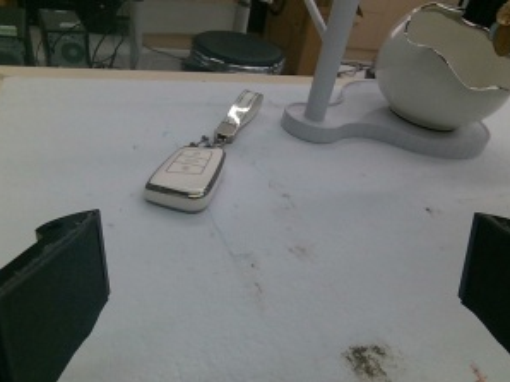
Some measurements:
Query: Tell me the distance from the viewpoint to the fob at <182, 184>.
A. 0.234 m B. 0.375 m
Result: A. 0.234 m
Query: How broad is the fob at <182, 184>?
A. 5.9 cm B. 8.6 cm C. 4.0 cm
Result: C. 4.0 cm
